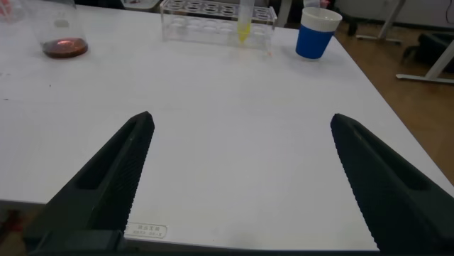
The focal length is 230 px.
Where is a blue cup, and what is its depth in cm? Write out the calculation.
Location: (320, 20)
Edges: (299, 30), (331, 36)
Size in the image = sqrt((331 - 299)^2 + (36 - 30)^2) = 33 px
True size ≈ 6.4 cm
Depth = focal length * true size / size in the image = 230 * 6.4 / 33 = 44.6 cm
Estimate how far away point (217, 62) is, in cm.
45.8
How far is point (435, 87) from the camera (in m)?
2.014
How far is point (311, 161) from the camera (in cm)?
29.3
